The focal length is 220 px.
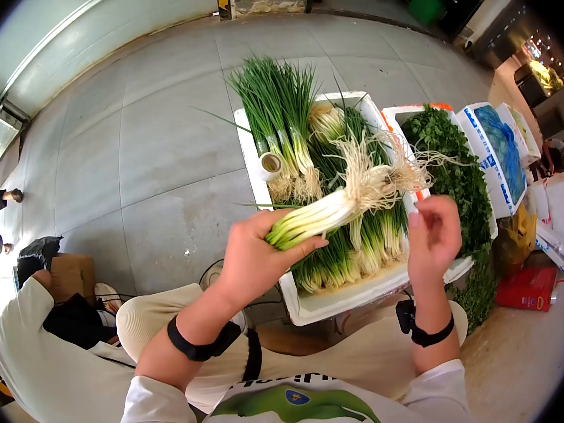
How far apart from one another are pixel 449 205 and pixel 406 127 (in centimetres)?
69.3

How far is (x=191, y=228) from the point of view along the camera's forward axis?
2.567 ft

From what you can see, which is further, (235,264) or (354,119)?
(354,119)

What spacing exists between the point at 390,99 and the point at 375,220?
31.40 inches

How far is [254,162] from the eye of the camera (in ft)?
1.74

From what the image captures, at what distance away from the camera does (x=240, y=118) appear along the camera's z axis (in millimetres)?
551

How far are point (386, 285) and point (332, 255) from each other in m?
0.17

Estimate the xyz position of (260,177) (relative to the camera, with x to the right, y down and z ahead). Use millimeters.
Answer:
(-52, -83, 521)

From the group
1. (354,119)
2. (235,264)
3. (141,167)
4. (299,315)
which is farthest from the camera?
(141,167)

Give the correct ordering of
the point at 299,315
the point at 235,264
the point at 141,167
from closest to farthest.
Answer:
the point at 235,264 < the point at 299,315 < the point at 141,167

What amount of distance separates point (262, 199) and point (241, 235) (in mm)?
300

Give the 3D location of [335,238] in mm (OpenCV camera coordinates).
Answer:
(138, 69, 545)

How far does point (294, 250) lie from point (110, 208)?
93.0cm

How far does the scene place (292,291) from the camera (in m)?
0.48

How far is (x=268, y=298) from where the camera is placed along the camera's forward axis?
0.75m

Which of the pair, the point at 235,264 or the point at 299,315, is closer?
the point at 235,264

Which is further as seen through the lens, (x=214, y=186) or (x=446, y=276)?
(x=214, y=186)

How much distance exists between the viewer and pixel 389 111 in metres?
0.59

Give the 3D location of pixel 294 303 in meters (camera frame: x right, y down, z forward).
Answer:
(0.030, 0.213, 0.475)

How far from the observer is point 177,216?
786 mm

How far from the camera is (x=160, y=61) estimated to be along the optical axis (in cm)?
90.5

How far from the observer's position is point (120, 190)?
0.78m

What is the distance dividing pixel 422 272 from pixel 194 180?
82.4 cm
